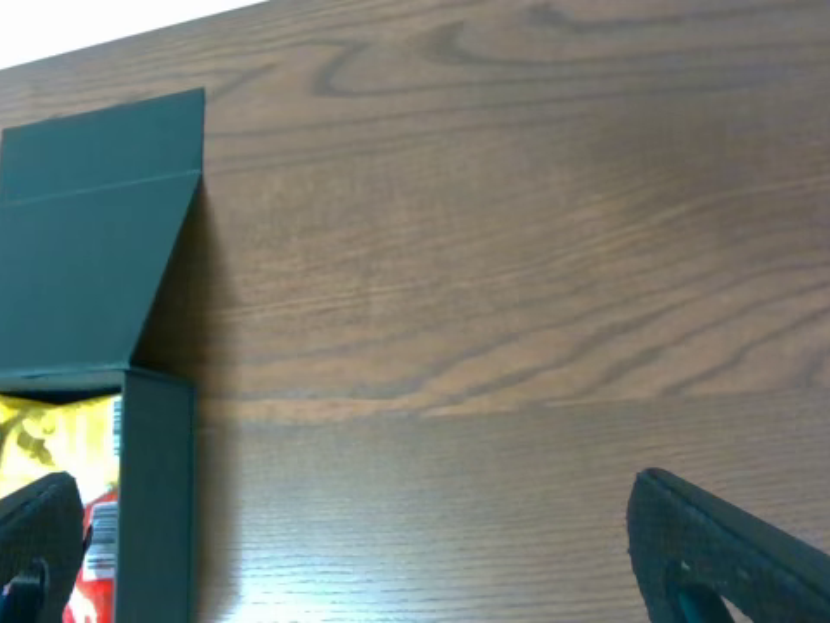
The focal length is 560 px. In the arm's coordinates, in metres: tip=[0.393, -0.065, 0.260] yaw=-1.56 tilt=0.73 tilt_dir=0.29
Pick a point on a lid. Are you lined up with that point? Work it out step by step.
Lid: pixel (35, 310)
Going straight down, the gripper lands at: (453, 475)
Error right in the image ≈ -0.269 m
Error up in the image ≈ 0.104 m
Image right, in the arm's axes = (cos(yaw), sin(yaw)) = (cos(-1.56), sin(-1.56)) = (0.011, -1.000)
Image up, in the arm's axes = (-sin(yaw), cos(yaw)) = (1.000, 0.011)
Move = error right · image right + error up · image up = -0.269 · (0.011, -1.000) + 0.104 · (1.000, 0.011) = (0.101, 0.270) m
New position = tip + move = (0.393, -0.065) + (0.101, 0.270) = (0.494, 0.205) m
Length of the move = √(0.101² + 0.270²) = 0.288 m
Lined up (within 0.02 m)? 0.288 ≥ 0.02, so no
